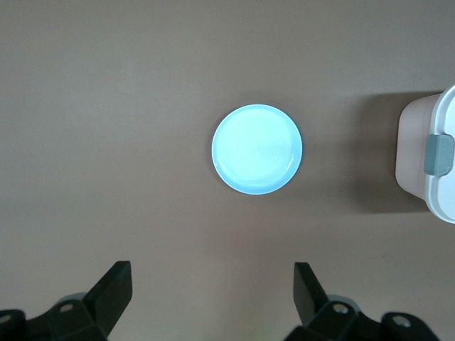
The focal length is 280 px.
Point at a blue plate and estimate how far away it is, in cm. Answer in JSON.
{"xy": [257, 145], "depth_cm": 57.5}
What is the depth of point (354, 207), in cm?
60.5
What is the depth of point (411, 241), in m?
0.618
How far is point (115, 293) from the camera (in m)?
0.130
